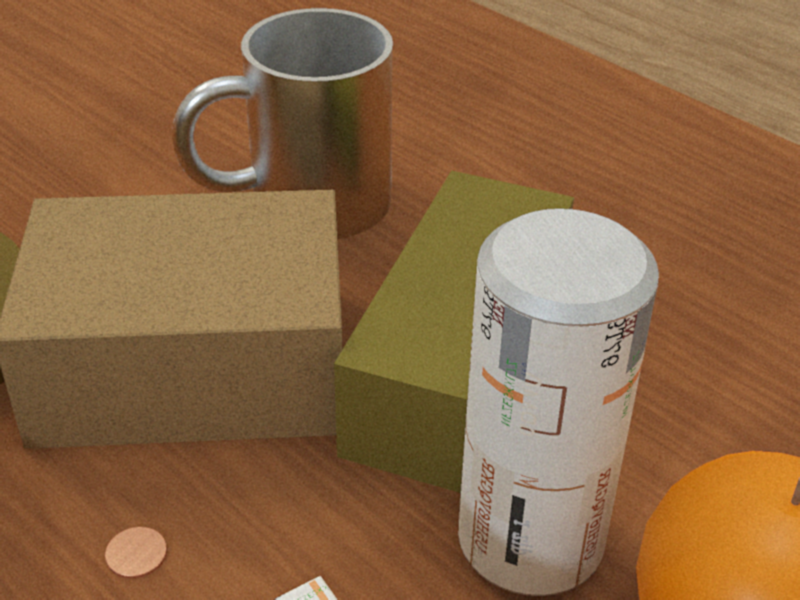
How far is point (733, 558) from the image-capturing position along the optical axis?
0.342 metres

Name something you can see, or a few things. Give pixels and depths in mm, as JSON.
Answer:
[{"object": "can", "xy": [551, 395], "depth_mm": 345}, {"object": "box", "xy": [174, 319], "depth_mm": 434}]

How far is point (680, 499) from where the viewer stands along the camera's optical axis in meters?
0.366

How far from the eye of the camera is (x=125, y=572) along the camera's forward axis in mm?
416

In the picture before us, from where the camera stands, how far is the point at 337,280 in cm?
45.2

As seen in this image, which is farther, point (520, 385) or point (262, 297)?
point (262, 297)

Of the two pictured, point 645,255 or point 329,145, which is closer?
point 645,255

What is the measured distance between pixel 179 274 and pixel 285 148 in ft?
0.354

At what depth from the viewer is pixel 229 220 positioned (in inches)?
18.93

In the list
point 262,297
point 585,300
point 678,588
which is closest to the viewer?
point 585,300

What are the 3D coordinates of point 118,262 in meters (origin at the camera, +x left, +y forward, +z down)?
(0.110, 0.459, -0.015)

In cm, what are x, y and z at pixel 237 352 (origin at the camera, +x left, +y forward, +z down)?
(6.0, 43.6, 2.0)

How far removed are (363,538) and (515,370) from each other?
11.9cm

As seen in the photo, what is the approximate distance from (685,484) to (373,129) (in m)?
0.241

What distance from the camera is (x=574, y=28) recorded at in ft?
9.083

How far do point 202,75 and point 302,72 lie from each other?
0.418 feet

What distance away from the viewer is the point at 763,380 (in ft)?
1.632

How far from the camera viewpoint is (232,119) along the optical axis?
0.651 metres
